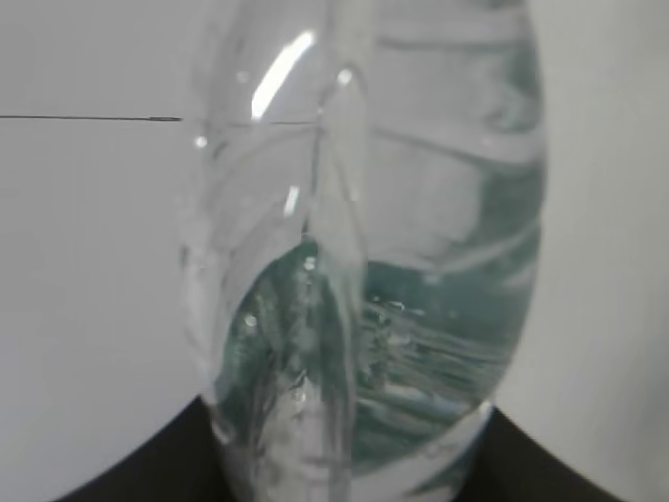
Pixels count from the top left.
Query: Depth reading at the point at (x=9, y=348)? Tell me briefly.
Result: In camera coordinates, the point at (x=9, y=348) has a depth of 10.9 in.
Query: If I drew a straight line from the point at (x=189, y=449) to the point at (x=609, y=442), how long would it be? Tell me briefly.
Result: The 3D distance between the point at (x=189, y=449) and the point at (x=609, y=442) comes to 8.6 in.
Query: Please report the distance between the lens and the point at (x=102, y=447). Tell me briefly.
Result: Along the camera's viewing axis, the point at (x=102, y=447) is 10.8 in out.
